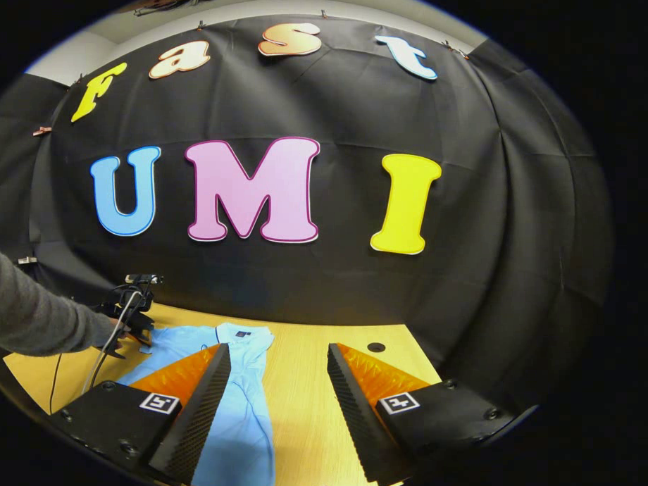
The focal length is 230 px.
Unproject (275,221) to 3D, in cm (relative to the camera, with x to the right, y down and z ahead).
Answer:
(-12.3, -6.3, 56.7)

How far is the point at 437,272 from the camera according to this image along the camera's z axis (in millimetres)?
649

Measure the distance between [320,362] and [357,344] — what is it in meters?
0.14

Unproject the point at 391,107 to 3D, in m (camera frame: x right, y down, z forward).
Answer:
(0.215, -0.427, 0.507)

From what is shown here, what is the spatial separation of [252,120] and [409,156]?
0.43 meters

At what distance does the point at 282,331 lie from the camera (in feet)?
2.09

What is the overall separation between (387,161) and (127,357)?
904 mm

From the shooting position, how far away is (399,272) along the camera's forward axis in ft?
2.12

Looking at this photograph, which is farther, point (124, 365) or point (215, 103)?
point (215, 103)

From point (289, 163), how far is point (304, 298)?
43.9cm

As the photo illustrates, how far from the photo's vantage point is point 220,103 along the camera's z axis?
1.515 feet

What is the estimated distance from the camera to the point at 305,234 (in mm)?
587

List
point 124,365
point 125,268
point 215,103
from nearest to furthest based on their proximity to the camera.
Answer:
point 124,365, point 215,103, point 125,268

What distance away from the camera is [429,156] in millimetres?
546

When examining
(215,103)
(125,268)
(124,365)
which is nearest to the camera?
(124,365)

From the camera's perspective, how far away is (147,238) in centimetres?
53.3

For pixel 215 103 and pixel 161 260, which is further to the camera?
pixel 161 260

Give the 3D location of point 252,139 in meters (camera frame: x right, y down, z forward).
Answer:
(-0.172, -0.309, 0.504)

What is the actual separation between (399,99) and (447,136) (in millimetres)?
186

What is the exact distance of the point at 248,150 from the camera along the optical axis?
510mm

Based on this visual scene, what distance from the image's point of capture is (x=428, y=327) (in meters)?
0.69

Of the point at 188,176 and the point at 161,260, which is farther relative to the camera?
the point at 161,260

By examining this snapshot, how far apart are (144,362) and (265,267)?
0.46m
